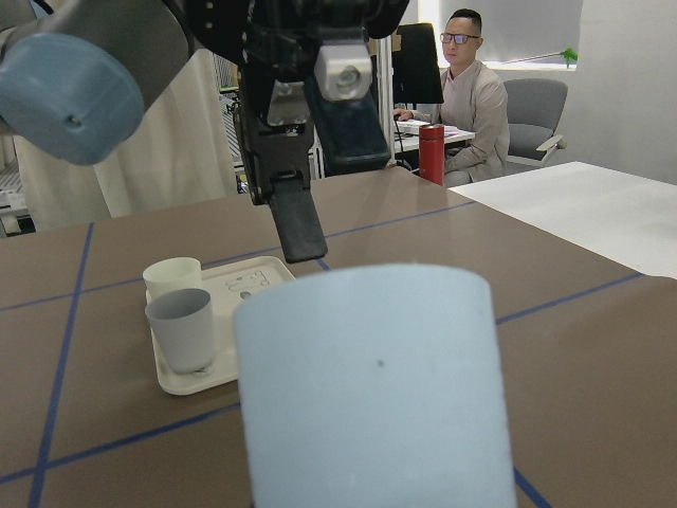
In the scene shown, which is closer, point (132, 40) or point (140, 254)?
point (132, 40)

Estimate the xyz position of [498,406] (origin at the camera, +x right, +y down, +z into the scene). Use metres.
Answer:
(0.036, 0.035, 0.111)

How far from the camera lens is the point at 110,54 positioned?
9.92 inches

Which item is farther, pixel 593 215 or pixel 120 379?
pixel 593 215

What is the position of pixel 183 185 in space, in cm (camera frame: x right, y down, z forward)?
(-57.5, -24.5, 180.0)

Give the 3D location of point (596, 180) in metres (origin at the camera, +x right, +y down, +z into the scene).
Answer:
(0.763, -0.214, 1.455)

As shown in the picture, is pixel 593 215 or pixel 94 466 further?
pixel 593 215

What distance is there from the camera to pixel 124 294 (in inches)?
31.67

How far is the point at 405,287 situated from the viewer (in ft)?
0.329

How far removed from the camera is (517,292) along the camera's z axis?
70.0cm

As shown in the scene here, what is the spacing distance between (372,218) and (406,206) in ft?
0.319

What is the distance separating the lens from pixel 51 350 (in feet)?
2.184

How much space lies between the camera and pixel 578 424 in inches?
18.43

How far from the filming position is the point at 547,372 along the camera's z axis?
542mm

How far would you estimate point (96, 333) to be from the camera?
0.696m

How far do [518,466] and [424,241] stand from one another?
507mm

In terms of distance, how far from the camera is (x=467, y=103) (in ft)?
7.797

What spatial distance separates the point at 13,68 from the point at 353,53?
0.551ft

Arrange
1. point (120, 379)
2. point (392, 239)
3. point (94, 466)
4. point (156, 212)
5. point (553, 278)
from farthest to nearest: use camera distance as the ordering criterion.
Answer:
point (156, 212) → point (392, 239) → point (553, 278) → point (120, 379) → point (94, 466)

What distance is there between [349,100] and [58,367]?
22.76 inches

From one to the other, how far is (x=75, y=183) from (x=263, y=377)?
1.806 meters

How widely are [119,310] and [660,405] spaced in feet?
2.351

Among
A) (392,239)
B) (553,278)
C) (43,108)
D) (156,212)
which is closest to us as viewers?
(43,108)
